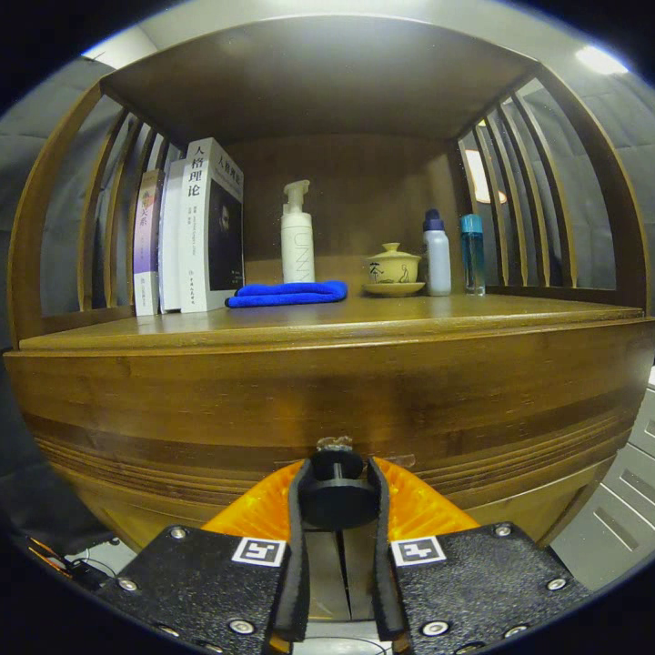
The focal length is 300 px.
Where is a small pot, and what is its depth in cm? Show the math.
Position in the image: (393, 265)
Edges: (367, 262), (418, 262)
Apparent span = 418 - 367 = 51 px
Actual span ≈ 6.8 cm
Distance = focal length * actual span / apparent span = 300 * 6.8 / 51 = 40.0 cm
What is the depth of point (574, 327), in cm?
13.3
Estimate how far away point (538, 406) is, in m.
0.14
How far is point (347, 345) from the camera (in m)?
0.13
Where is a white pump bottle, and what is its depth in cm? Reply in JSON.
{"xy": [297, 219], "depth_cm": 36.4}
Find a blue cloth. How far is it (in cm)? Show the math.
Position in the image: (300, 292)
Edges: (232, 297), (347, 290)
Apparent span = sqrt((347 - 232)^2 + (297 - 290)^2) = 115 px
Actual span ≈ 13.7 cm
Distance = focal length * actual span / apparent span = 300 * 13.7 / 115 = 35.7 cm
